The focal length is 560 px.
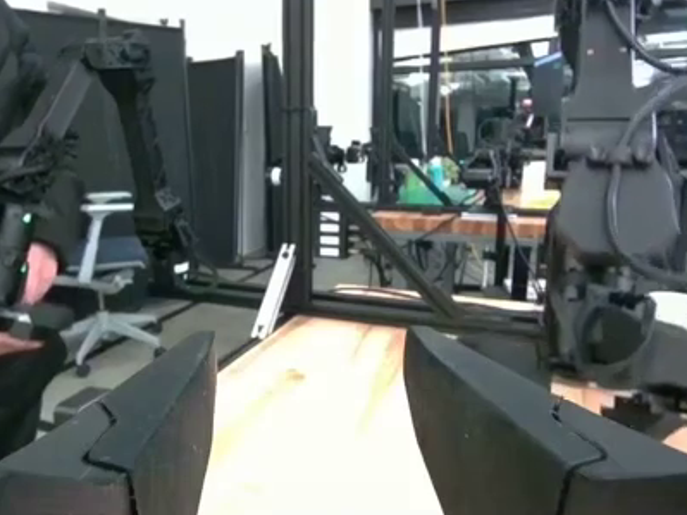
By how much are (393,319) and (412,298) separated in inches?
2.69

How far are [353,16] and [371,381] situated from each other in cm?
336.6

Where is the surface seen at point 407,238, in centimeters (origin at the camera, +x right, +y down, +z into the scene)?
(19.6, -6.0, 183.7)

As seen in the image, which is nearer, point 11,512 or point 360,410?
point 11,512

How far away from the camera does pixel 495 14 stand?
4437 millimetres

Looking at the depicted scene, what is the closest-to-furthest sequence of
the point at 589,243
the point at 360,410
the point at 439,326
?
the point at 589,243 → the point at 360,410 → the point at 439,326

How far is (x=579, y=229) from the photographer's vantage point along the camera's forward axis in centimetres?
35.3

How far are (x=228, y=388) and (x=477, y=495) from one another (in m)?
0.54

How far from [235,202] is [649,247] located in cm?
347.3

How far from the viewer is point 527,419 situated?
73mm

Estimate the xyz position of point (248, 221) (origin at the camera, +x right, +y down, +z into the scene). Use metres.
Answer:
(-0.653, -0.246, 3.766)

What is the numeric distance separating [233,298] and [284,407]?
0.38 m

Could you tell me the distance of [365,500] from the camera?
0.41 m

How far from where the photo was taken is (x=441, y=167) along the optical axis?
7.152 ft

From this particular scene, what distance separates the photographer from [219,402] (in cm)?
55.4

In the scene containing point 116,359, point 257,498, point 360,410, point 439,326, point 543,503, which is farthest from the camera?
point 116,359

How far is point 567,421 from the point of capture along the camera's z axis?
0.07 m

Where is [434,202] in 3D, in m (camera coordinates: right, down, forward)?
(0.303, -0.188, 1.977)

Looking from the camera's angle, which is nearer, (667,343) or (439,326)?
(667,343)

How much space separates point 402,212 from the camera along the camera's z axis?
6.261 ft

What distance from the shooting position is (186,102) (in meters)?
3.67

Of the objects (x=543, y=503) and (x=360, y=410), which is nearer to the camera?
(x=543, y=503)

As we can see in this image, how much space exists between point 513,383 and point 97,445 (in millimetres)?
58
